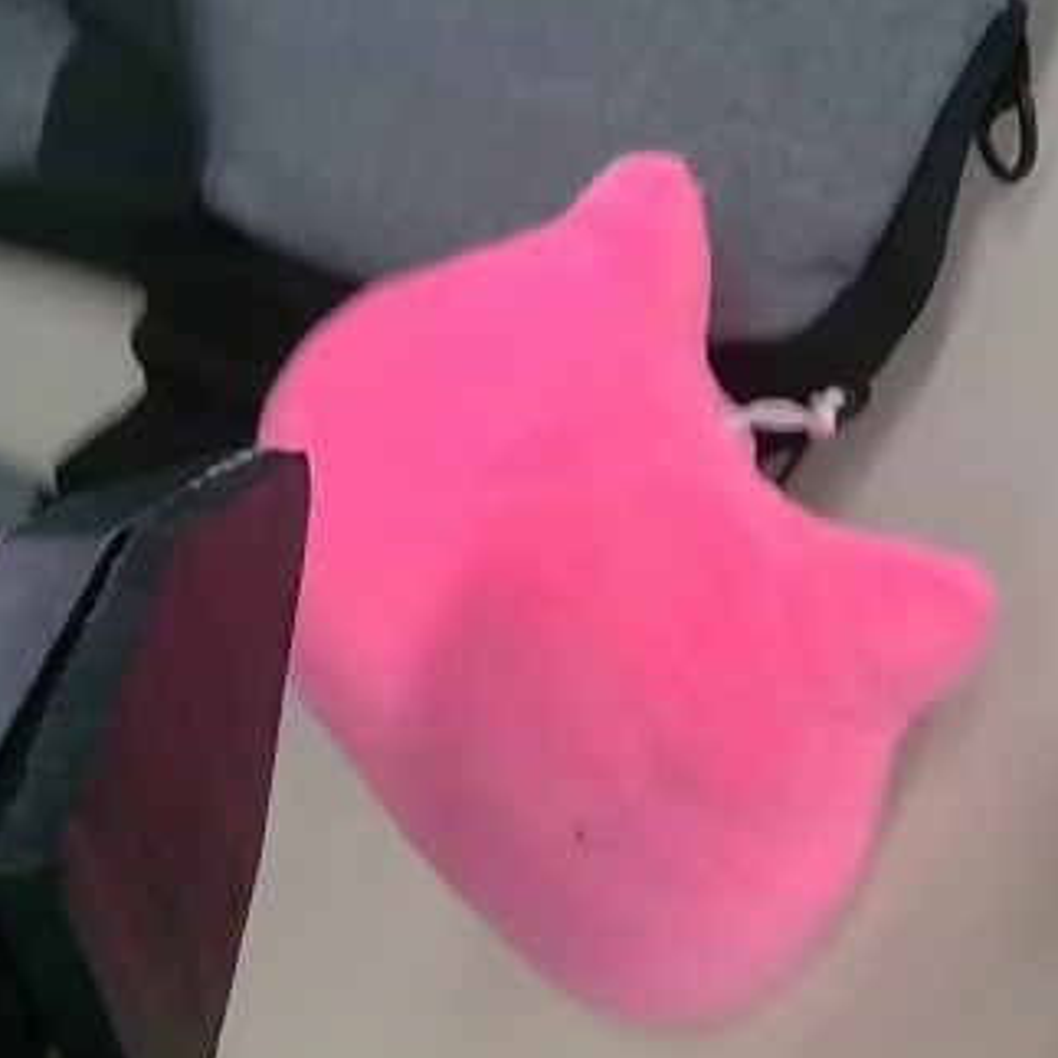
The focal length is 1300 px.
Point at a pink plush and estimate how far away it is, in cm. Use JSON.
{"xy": [617, 679], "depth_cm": 14.4}
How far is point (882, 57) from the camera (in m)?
0.21
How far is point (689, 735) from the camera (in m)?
0.15
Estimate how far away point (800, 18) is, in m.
0.22
